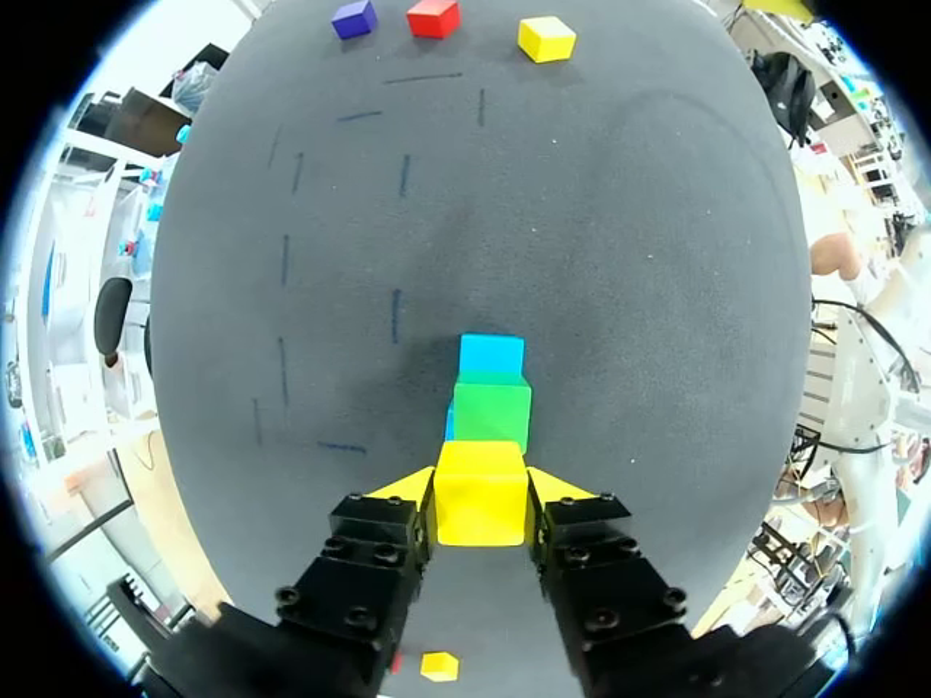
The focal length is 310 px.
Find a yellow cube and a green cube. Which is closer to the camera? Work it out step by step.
Yellow cube: pixel (480, 479), depth ~ 9.4 cm
Green cube: pixel (489, 400), depth ~ 11.7 cm
Comparison: 9.4 < 11.7
Closer: yellow cube
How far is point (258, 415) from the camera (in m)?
0.183
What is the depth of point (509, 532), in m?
0.095
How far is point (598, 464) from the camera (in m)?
0.183
